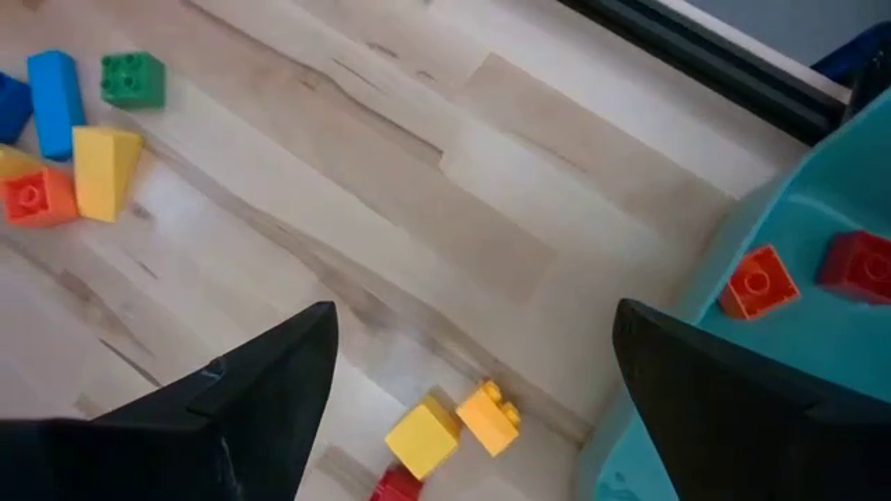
The orange block at column 42, row 206 is offset from the teal bin at column 824, row 333, in the camera's directions, by 48 cm left, 8 cm up and 4 cm forward.
Considering the yellow block at column 106, row 146 and the red cube at column 855, row 272, the object farther from the gripper's fingertips is the yellow block.
